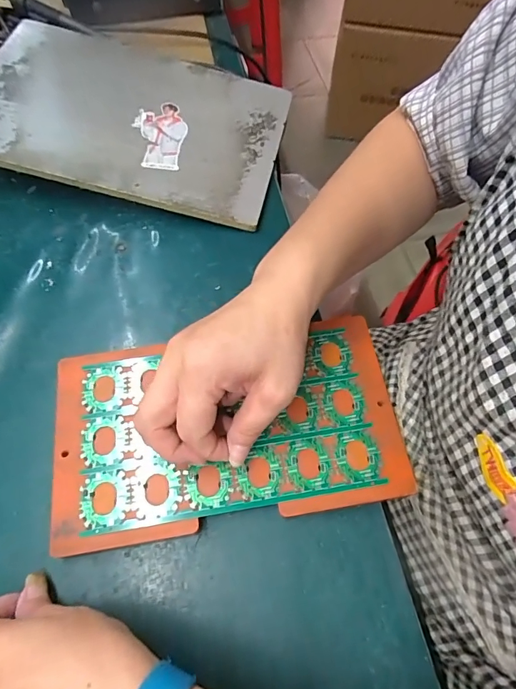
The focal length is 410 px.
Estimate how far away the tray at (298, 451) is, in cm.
29.7
